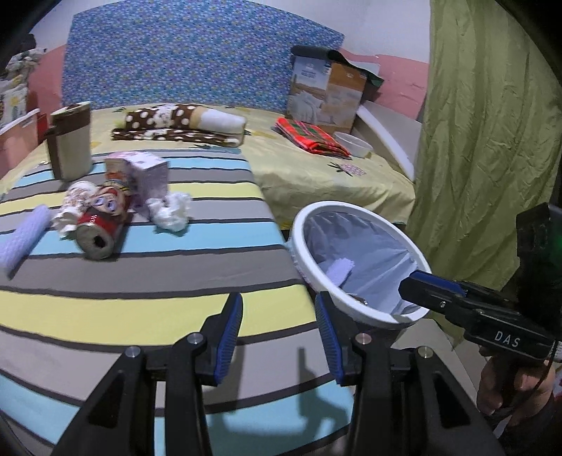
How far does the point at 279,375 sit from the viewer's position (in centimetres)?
14.7

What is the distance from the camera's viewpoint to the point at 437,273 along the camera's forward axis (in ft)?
2.594

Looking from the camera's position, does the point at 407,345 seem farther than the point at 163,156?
Yes

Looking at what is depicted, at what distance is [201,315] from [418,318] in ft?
0.793

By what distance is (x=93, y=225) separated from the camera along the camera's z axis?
0.147m

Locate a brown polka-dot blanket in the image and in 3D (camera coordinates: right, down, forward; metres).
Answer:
(176, 125), at (-0.359, -0.411, 0.621)

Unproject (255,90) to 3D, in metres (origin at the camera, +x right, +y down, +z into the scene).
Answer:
(-0.151, -1.027, 1.203)

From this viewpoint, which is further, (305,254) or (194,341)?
(305,254)

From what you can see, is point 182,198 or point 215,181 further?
point 215,181

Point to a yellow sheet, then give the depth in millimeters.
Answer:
[316,168], 705 millimeters

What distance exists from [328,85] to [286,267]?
1.161 m

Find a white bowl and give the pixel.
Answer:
(353,144)

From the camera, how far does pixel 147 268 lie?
18.6 centimetres

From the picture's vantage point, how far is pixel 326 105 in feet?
3.398

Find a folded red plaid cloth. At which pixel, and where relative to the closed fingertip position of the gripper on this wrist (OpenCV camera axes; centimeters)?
(311, 137), offset (15.0, -50.5, 75.9)

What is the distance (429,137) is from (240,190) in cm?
96.3

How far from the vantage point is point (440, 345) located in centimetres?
77.7

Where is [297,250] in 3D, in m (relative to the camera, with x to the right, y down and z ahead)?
(0.023, 0.010, 0.256)

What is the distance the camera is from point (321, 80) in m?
0.952

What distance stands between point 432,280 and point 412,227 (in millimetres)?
880

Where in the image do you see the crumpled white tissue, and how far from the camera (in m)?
(170, 210), 0.213 m

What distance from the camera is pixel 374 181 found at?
79.7 cm
